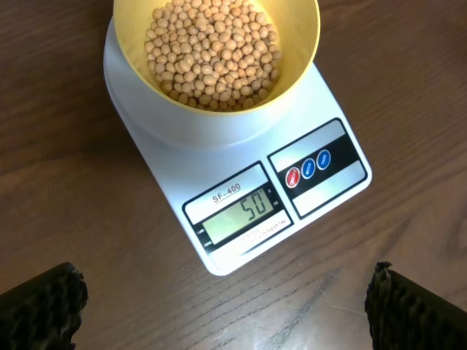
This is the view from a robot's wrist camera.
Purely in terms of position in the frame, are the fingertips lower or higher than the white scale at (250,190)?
Lower
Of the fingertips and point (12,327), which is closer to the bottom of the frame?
Point (12,327)
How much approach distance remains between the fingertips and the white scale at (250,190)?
14 cm
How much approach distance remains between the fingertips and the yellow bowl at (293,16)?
16 cm
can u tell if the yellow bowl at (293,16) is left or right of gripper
Right
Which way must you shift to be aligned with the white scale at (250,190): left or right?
Right
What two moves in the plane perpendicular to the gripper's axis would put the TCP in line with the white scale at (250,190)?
2 cm right, 4 cm down
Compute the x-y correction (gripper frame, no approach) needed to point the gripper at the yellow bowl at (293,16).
4 cm right, 8 cm up
